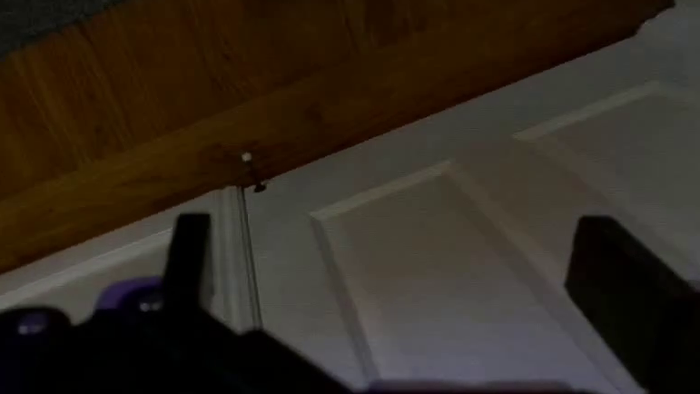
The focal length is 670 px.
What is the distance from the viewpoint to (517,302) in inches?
29.88

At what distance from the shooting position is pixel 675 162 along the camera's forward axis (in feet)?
3.008

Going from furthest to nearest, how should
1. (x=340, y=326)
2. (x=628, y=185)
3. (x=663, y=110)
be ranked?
(x=663, y=110) > (x=628, y=185) > (x=340, y=326)

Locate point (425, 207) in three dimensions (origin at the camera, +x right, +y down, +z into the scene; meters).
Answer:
(0.109, 0.015, 1.009)

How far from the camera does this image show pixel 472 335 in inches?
28.79

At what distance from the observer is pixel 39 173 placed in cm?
120.5

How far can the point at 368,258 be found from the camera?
929mm

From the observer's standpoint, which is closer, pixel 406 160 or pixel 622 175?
pixel 622 175

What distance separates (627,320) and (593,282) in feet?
0.051

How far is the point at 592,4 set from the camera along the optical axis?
129.4 centimetres

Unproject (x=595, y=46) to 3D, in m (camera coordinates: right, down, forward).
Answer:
(0.462, -0.287, 1.332)

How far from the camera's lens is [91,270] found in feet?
3.818

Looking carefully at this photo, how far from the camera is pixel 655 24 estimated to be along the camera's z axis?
1304 mm

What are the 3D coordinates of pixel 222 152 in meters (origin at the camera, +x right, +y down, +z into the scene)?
(-0.246, -0.087, 1.265)

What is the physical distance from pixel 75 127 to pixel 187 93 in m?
0.218

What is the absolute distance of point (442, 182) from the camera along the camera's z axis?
3.479 ft

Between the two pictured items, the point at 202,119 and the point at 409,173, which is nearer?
the point at 409,173

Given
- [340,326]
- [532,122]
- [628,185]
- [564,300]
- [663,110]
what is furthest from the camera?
[532,122]

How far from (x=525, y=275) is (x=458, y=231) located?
0.145 meters

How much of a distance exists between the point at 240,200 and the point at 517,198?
51.2 centimetres

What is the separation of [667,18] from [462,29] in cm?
37.2

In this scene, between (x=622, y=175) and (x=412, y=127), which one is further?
(x=412, y=127)

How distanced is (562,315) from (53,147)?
92.8 cm
